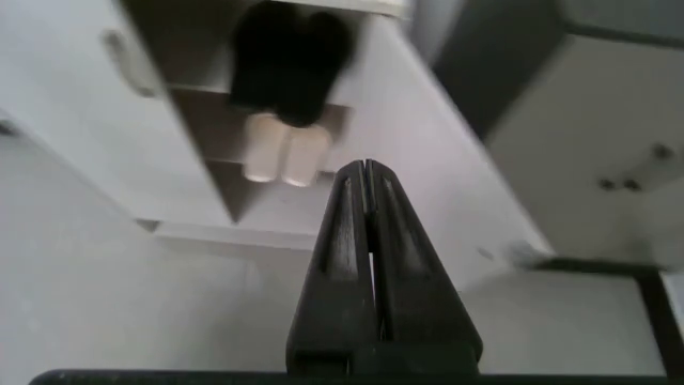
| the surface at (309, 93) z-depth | 0.553 m |
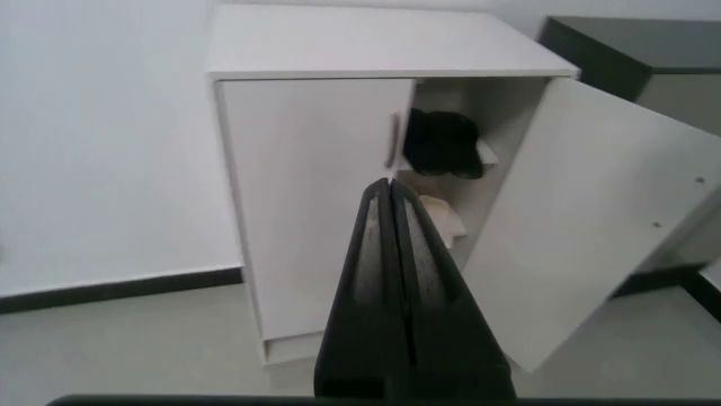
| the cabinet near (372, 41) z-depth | 0.480 m |
